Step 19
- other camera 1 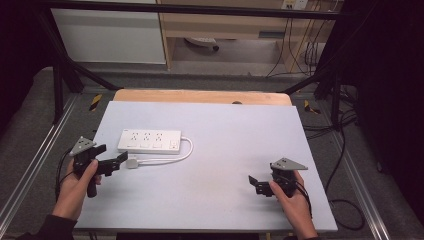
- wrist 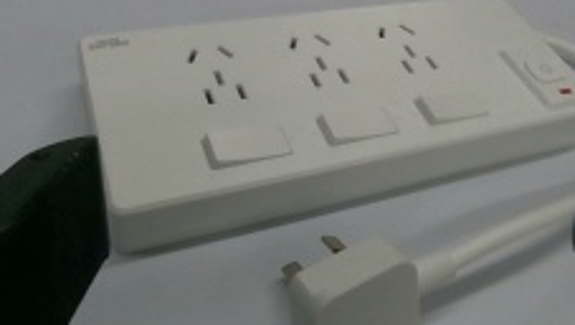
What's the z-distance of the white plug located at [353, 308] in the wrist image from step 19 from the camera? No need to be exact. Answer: 15 cm
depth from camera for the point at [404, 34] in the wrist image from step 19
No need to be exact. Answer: 25 cm
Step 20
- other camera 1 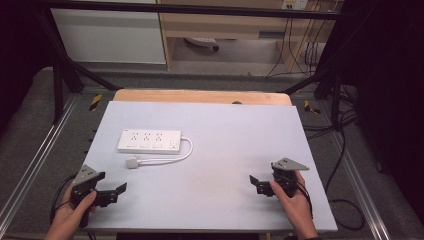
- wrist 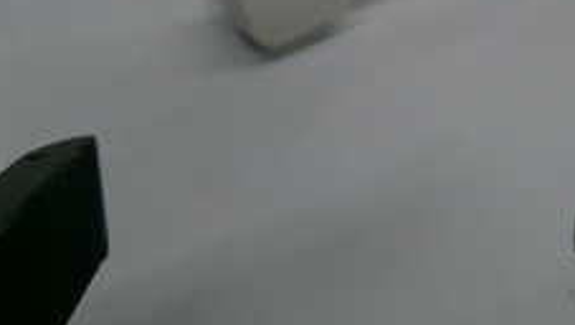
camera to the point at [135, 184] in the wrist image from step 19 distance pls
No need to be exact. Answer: 18 cm
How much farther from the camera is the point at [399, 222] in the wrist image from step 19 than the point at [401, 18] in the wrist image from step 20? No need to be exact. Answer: 4 cm
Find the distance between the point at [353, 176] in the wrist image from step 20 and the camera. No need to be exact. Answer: 15 cm
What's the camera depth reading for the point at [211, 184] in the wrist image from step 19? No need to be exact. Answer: 18 cm
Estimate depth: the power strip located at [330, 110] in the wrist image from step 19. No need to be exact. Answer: 21 cm
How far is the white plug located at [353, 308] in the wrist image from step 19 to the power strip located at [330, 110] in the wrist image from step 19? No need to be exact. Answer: 8 cm
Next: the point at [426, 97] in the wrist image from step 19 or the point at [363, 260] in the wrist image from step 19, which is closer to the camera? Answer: the point at [363, 260] in the wrist image from step 19
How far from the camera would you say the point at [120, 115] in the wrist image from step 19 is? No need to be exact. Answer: 19 cm
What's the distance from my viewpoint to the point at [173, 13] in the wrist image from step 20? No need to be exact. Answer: 17 cm
